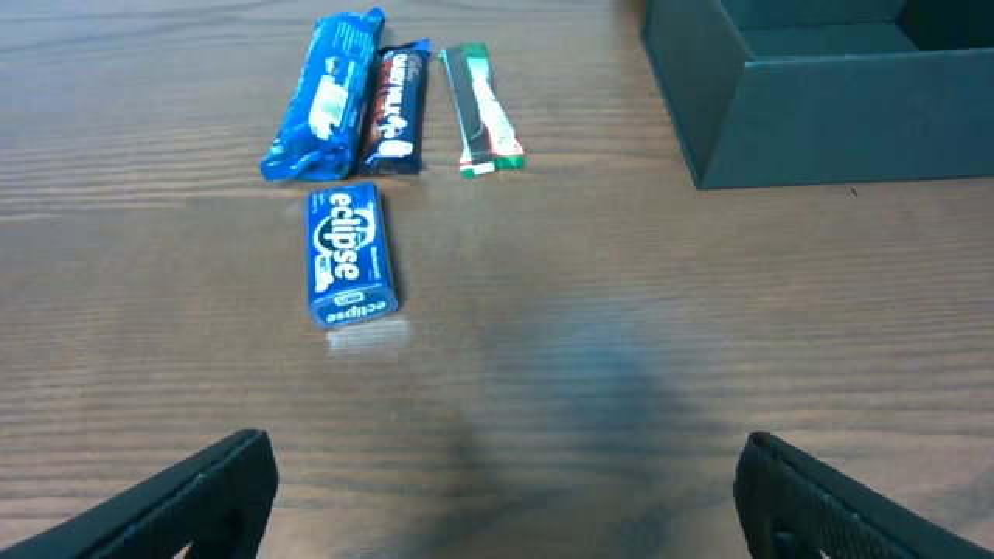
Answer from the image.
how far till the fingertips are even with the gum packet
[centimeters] about 15.2 centimeters
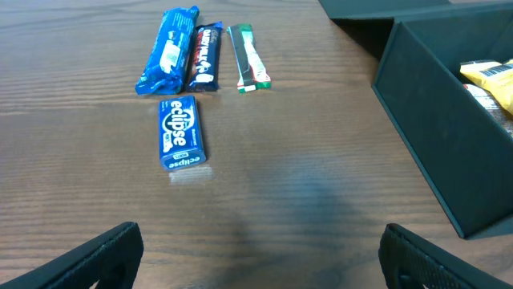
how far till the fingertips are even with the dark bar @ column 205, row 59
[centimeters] about 26.3 centimeters
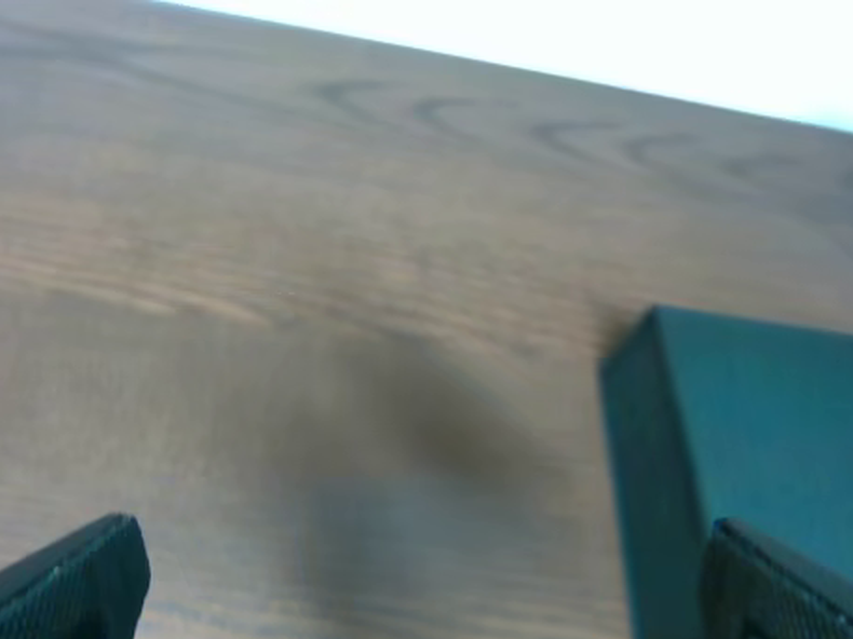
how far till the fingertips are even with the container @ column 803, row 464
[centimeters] about 17.2 centimeters
